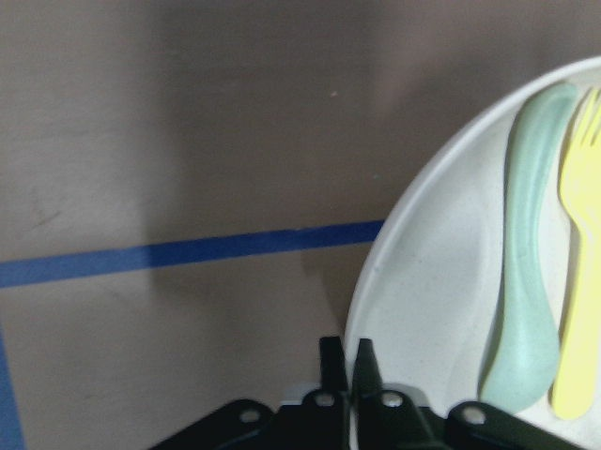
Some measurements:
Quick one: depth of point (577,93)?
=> 16.5 centimetres
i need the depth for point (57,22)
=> 15.1 centimetres
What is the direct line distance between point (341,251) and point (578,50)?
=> 16.1 centimetres
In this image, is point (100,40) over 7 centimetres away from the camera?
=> yep
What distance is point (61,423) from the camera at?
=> 18.3 centimetres
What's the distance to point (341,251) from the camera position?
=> 20.5 centimetres
